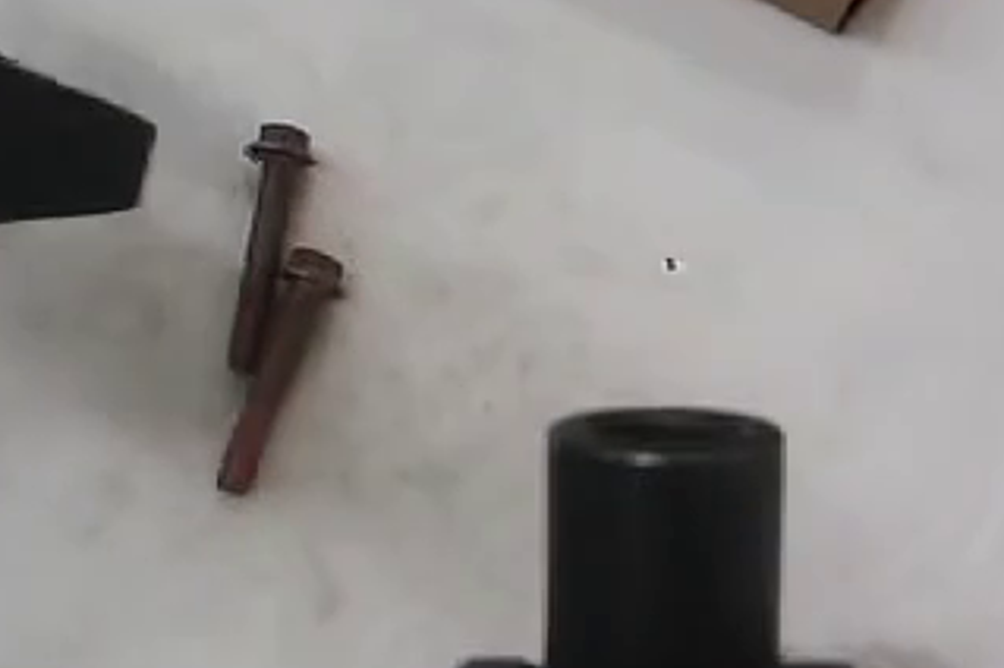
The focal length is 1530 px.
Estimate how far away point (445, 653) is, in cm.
44.3
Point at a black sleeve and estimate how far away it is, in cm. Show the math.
Pixel: (662, 606)
Endpoints: (546, 655), (779, 661)
Size in pixels = sqrt((779 - 546)**2 + (661 - 655)**2) = 233 px
True size ~ 1.7 cm
Depth = focal length * true size / size in pixels = 1530 * 1.7 / 233 = 11.2 cm
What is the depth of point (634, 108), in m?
0.49
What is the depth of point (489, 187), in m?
0.48
